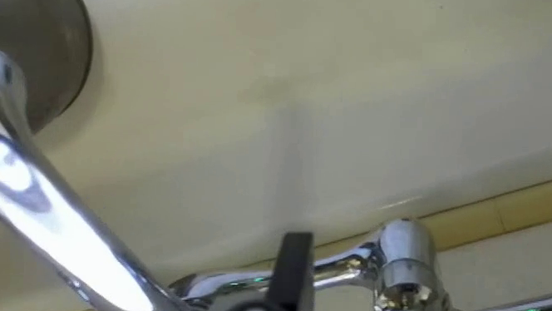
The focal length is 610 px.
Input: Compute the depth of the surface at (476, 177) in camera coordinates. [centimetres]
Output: 43.4 cm
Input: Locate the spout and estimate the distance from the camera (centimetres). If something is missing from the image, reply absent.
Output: (40, 190), 20.8 cm
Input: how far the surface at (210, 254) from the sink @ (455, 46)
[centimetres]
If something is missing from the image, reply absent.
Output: 27.7 cm
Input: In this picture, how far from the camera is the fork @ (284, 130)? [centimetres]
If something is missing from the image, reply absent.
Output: absent
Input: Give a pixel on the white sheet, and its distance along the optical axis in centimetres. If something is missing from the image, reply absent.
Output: absent
